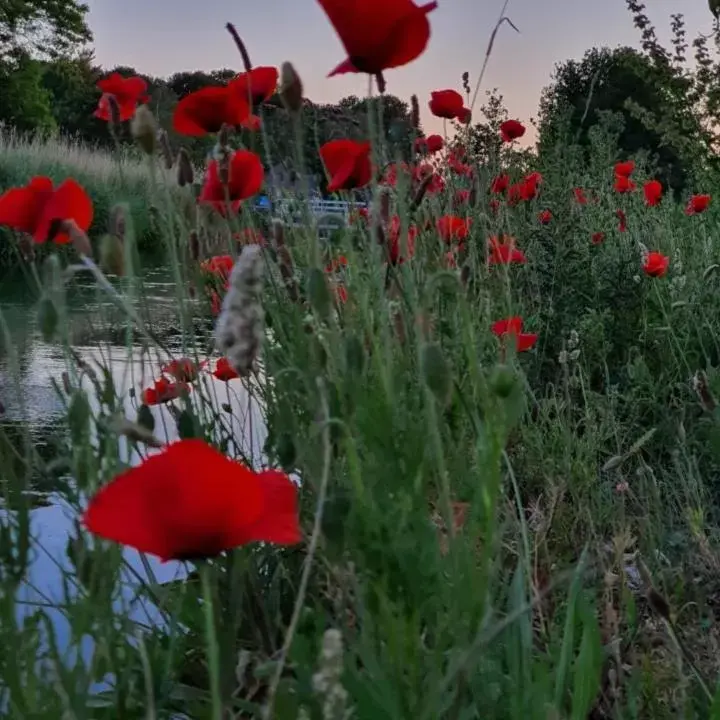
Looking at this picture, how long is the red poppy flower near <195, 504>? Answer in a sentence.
The estimated length of the red poppy flower near <195, 504> is 7.0 cm.
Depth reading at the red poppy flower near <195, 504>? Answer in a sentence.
The red poppy flower near <195, 504> has a depth from the camera of 53.9 cm.
